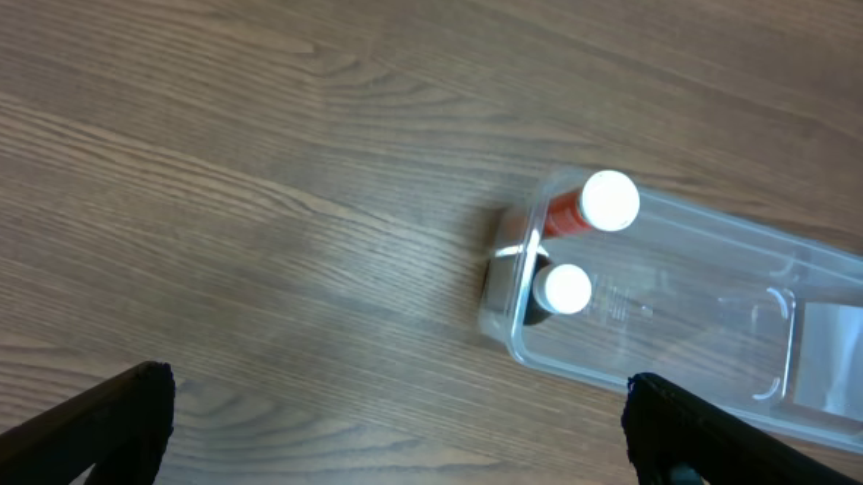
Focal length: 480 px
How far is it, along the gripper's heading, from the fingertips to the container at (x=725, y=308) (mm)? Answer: 280 millimeters
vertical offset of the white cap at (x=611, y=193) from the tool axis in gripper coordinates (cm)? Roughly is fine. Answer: down by 3 centimeters
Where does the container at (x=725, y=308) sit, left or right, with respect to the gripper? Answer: right
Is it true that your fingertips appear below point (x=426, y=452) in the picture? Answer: no
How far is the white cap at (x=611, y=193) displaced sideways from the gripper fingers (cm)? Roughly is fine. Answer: right by 12 centimeters
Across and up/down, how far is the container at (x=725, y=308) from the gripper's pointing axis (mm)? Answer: right by 299 millimeters and down by 186 millimeters
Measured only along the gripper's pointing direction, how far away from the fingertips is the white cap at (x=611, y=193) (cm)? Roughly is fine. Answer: 18 centimeters
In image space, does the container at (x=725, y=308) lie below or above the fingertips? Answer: above
